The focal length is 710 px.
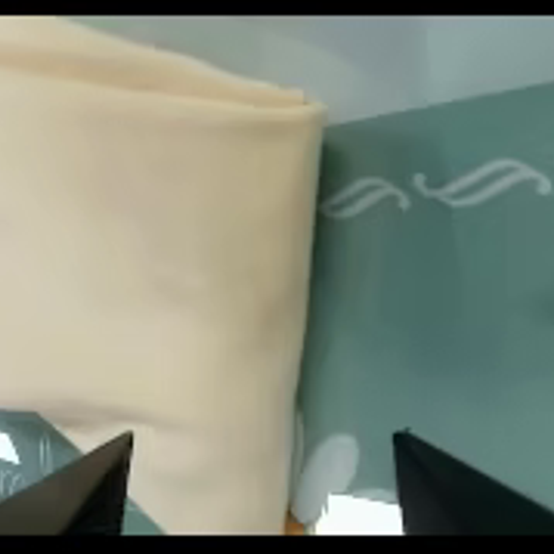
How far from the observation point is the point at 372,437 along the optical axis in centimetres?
20.4

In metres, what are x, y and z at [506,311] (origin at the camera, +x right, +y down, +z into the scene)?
(0.053, 0.008, 0.165)

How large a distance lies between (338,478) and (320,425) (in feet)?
0.058

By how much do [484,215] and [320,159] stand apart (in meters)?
0.049

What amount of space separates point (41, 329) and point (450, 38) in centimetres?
17.2

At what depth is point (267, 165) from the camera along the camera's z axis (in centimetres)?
19.2

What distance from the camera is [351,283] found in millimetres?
196

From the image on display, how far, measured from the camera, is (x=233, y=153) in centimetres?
19.3

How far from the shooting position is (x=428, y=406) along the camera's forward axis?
0.185 metres

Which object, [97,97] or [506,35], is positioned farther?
[97,97]

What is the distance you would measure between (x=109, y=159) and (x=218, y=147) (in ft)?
0.136

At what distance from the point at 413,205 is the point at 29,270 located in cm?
14.4

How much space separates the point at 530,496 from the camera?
0.171 metres

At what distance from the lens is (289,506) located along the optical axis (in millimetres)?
238

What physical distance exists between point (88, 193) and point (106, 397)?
0.237 feet

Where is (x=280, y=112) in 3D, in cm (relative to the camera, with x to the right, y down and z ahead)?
(0.1, -4.3, 18.7)

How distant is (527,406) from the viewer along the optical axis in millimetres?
167

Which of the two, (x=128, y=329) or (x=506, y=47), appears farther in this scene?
(x=128, y=329)

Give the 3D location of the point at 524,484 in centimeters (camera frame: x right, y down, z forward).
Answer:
(6.0, 5.0, 17.1)

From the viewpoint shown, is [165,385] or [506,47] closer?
[506,47]

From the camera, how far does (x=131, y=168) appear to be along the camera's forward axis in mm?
214
